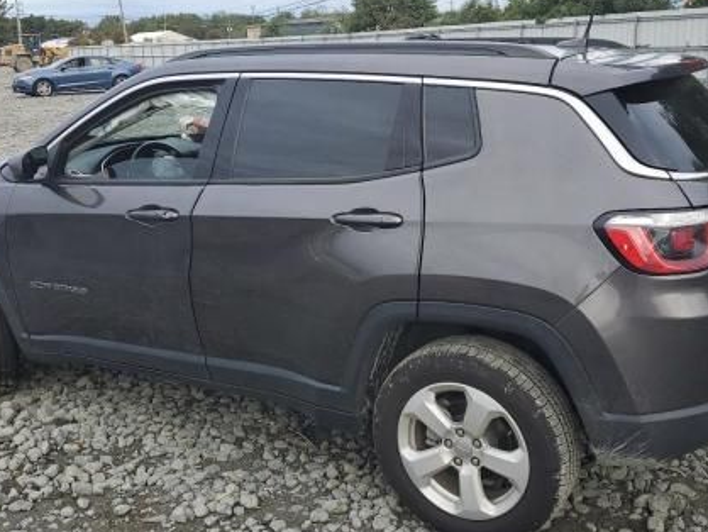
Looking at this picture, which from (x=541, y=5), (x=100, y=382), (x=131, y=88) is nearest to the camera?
(x=131, y=88)

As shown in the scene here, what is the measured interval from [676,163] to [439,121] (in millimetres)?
822

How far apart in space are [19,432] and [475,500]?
233cm

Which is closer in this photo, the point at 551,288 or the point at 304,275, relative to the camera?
the point at 551,288

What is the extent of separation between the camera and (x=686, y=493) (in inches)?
131

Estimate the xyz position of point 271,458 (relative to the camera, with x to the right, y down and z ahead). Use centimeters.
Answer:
(-37, 86, 376)

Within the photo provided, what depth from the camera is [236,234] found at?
334 cm

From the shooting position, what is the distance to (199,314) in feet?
11.6

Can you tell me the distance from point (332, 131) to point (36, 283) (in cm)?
173

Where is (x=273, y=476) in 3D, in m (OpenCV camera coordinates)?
(-0.34, 0.91, 3.62)

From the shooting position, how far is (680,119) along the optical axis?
2.95 m

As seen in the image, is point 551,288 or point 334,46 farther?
point 334,46

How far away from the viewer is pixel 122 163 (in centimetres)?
397

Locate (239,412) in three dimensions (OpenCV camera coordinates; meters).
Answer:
(-0.57, 0.73, 4.21)

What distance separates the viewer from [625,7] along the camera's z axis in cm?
3535

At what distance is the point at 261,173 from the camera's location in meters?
3.37

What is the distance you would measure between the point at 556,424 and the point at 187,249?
5.38ft

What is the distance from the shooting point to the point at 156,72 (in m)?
3.76

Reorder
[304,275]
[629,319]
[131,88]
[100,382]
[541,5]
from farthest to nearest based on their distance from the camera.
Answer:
[541,5] > [100,382] > [131,88] > [304,275] > [629,319]

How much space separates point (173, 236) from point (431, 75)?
1.25 meters

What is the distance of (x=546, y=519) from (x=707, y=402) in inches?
26.6

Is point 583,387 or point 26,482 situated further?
point 26,482

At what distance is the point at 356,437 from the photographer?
376cm
